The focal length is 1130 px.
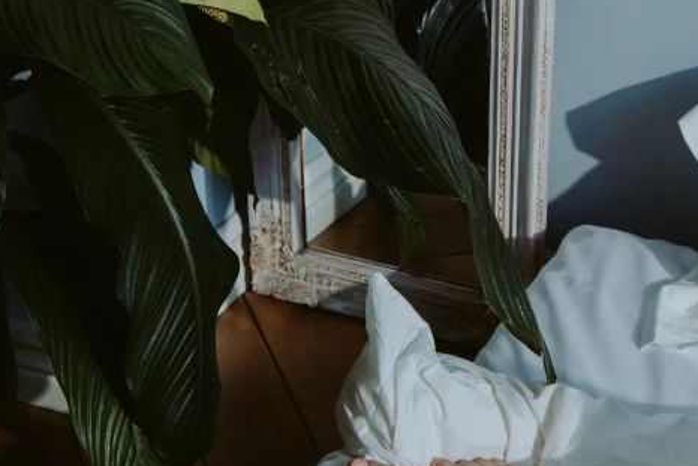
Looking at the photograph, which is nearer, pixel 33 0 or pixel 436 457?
pixel 33 0

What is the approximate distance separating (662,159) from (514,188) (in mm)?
236

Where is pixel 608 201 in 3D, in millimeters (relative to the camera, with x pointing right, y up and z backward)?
(421, 51, -1816)

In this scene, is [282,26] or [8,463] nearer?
[282,26]

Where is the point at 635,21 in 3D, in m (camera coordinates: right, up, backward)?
(0.43, 0.32, -1.67)

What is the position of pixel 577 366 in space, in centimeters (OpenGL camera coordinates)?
(30, -17, -145)

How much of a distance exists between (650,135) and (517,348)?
461 millimetres

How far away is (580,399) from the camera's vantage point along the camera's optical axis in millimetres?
1321

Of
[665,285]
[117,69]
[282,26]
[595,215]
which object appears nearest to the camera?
[117,69]

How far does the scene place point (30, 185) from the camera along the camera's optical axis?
1685mm

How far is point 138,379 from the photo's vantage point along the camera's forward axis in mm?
1219

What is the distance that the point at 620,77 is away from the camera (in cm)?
171

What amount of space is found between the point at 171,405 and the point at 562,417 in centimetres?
44

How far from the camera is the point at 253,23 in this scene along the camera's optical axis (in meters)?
1.23

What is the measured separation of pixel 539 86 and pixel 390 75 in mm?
552

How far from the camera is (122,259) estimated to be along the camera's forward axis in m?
1.18

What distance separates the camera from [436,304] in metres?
1.91

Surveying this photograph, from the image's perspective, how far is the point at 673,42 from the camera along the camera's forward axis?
5.45ft

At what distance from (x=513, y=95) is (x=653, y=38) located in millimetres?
227

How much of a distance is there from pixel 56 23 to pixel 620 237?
3.06ft

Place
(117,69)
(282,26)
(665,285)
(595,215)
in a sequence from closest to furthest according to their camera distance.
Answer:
(117,69), (282,26), (665,285), (595,215)

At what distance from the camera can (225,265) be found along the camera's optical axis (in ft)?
4.22
